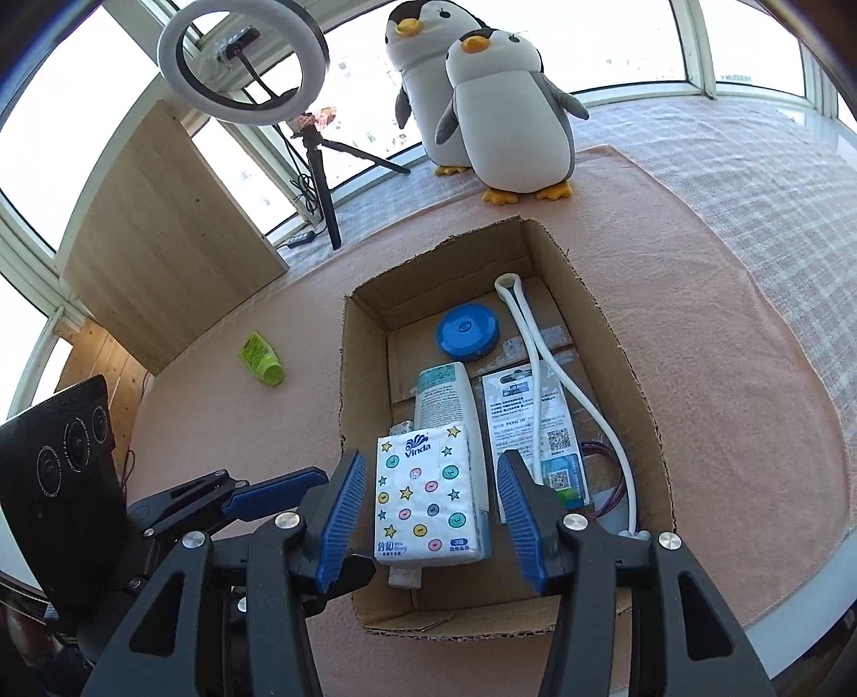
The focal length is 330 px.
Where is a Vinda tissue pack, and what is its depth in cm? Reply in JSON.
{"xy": [429, 499], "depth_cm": 15.5}
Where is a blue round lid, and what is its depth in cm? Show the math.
Position in the image: (467, 331)
Endpoints: (439, 346), (496, 318)
Span in the image = sqrt((496 - 439)^2 + (346 - 318)^2) = 64 px
Actual span ≈ 4.9 cm
Distance from the camera = focal length * actual span / span in the image = 330 * 4.9 / 64 = 25.3 cm
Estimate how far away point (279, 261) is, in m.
0.492
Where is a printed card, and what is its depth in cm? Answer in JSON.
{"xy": [512, 429], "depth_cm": 20.7}
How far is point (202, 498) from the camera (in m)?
0.134
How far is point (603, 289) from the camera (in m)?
0.240
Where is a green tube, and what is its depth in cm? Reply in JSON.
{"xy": [261, 358], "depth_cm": 37.5}
